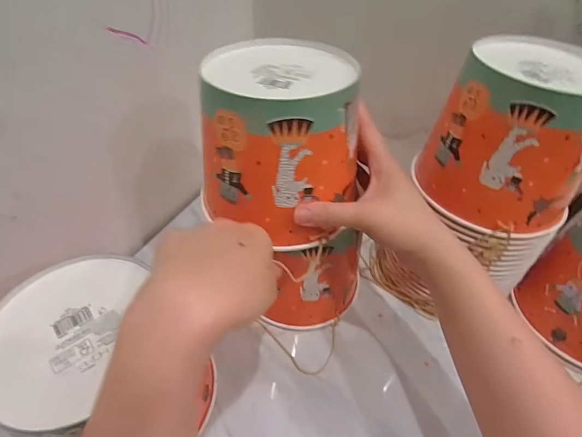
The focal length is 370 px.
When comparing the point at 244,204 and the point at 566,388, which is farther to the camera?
the point at 244,204

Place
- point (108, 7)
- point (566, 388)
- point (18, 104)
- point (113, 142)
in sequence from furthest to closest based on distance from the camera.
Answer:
1. point (113, 142)
2. point (108, 7)
3. point (18, 104)
4. point (566, 388)

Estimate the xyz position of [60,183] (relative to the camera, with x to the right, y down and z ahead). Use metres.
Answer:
(-0.230, -0.035, 0.374)

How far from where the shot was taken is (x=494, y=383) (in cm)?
26.1

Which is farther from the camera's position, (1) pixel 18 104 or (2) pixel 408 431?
(2) pixel 408 431

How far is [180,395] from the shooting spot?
198 millimetres

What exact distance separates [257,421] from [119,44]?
398 millimetres

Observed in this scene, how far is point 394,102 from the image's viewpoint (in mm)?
855

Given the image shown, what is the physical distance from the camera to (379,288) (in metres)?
0.482

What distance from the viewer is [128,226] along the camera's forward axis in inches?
18.68

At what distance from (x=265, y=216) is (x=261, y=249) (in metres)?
0.067

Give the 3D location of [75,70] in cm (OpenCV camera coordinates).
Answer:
(-20.1, -13.8, 34.9)

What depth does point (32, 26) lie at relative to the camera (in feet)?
1.002

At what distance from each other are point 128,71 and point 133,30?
0.041 m

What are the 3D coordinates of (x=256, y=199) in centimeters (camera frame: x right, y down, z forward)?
(-2.9, -1.6, 30.9)

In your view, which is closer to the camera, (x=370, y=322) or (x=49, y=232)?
(x=49, y=232)

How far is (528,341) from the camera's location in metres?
0.254

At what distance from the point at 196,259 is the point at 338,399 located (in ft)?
0.830

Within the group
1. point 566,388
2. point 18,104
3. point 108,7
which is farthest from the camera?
point 108,7

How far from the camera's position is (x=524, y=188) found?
0.327 metres

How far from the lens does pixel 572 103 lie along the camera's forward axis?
303 mm

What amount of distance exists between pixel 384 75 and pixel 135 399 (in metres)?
0.841

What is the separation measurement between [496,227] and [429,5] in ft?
2.177
